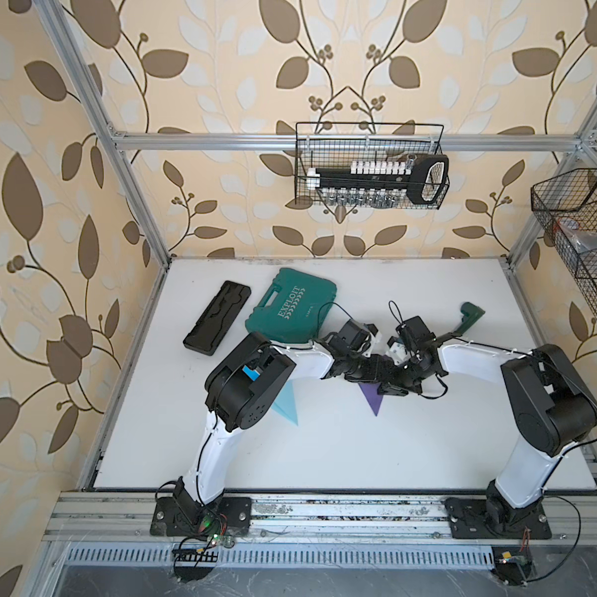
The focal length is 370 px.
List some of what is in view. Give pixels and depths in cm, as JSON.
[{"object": "black foam tool tray", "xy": [210, 330], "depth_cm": 103.5}, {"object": "green plastic tool case", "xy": [293, 306], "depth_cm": 104.3}]
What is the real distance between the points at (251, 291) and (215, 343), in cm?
21.2
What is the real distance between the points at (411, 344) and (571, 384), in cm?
32.2
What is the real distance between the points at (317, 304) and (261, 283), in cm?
21.7
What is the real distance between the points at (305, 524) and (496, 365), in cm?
50.3
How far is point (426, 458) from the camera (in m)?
0.855
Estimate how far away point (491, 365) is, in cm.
57.2
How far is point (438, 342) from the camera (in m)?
0.719
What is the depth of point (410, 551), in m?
0.712
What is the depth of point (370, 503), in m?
0.776
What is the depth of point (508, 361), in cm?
53.6
